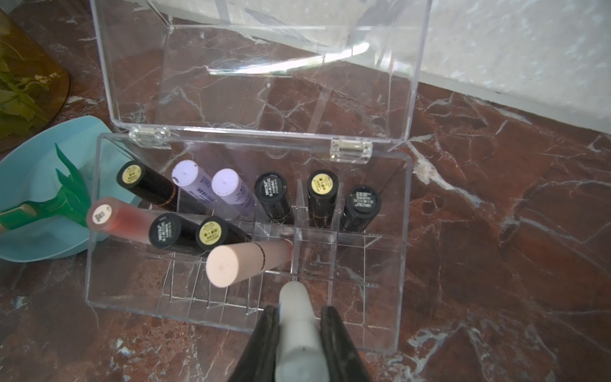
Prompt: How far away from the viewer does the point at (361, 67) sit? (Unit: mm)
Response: 260

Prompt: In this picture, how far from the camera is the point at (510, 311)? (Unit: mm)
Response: 168

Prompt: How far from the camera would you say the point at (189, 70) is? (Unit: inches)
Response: 11.0

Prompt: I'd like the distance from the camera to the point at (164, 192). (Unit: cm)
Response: 15.3

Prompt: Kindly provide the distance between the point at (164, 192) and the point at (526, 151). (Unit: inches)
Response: 12.9

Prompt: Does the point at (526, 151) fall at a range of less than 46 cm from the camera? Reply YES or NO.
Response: YES.

